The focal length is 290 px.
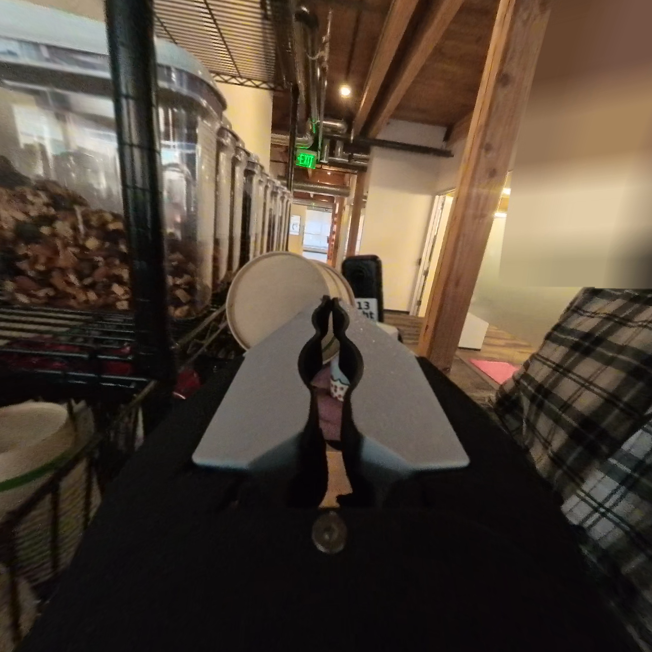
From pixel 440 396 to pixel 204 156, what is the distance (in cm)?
32.7

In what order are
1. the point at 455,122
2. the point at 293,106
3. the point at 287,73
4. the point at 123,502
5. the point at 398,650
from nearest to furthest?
the point at 398,650 < the point at 123,502 < the point at 293,106 < the point at 287,73 < the point at 455,122

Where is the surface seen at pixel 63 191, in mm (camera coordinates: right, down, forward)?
(-254, -129, 288)

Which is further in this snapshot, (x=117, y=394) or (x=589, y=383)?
(x=589, y=383)

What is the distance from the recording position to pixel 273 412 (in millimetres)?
76

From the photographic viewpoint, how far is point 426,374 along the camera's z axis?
8.7cm

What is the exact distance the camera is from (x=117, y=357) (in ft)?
0.756

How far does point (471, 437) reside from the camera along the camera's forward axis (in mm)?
68

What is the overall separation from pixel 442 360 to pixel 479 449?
5.853 feet

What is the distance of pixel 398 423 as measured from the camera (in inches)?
2.82

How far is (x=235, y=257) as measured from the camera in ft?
1.905

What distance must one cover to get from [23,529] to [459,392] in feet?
0.870

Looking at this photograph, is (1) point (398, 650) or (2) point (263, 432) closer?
(1) point (398, 650)

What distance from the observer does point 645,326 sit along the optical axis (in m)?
0.249

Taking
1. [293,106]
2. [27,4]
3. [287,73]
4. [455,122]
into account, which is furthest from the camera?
[455,122]

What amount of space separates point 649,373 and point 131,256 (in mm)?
411

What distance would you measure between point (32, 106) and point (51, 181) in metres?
0.059

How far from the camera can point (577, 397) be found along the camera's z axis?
27.1 centimetres

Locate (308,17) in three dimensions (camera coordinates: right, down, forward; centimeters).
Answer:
(-12.5, -227.3, 218.4)

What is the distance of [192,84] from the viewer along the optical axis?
0.852ft

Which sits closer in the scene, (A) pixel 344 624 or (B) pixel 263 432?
(A) pixel 344 624

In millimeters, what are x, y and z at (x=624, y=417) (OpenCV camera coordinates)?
(241, 74, 226)

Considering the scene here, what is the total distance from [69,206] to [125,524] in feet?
1.166
